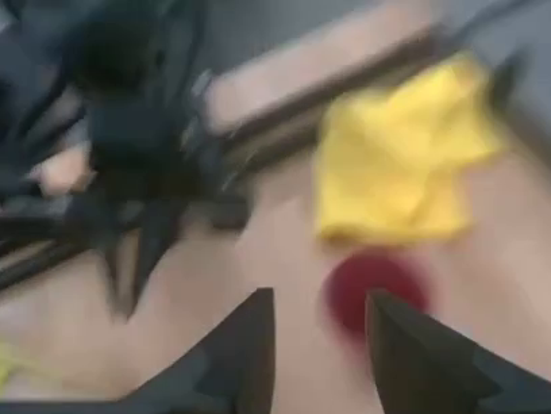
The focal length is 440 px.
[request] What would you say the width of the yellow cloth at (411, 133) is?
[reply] about 19.9 centimeters
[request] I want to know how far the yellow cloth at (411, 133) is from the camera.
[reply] about 48.9 centimeters
